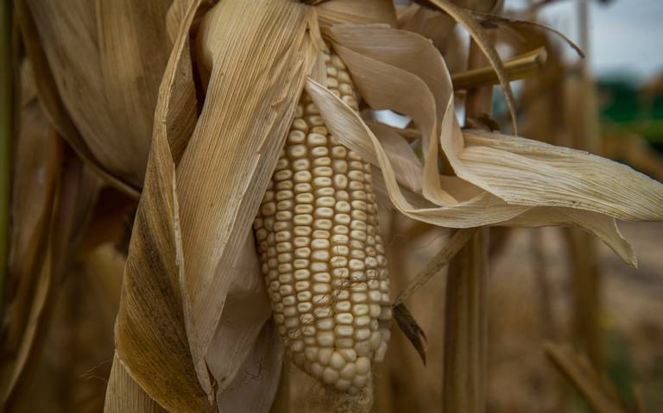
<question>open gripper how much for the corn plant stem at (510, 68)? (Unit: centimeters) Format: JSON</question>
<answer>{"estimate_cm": 1.3}</answer>
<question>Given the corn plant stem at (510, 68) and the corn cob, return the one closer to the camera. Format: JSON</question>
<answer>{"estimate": "corn cob"}</answer>
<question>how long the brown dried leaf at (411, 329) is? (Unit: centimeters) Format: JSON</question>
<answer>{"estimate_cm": 3.6}</answer>
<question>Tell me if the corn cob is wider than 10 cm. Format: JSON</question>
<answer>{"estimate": false}</answer>
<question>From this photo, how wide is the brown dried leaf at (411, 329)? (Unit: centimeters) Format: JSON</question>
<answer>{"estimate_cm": 0.9}</answer>
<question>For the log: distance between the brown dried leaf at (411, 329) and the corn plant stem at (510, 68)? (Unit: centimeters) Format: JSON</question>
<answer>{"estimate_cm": 16.2}</answer>
